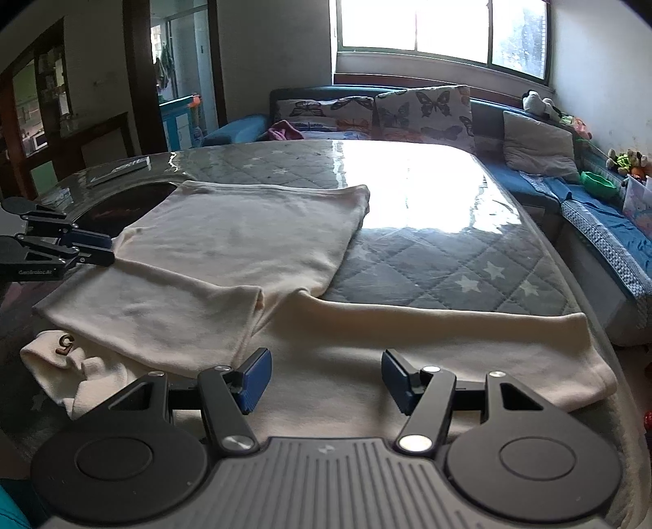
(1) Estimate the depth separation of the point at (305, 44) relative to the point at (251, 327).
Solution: 1.361m.
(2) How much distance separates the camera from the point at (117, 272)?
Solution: 0.252m.
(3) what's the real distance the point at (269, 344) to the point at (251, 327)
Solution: 0.017m.
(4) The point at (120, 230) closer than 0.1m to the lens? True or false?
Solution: False.
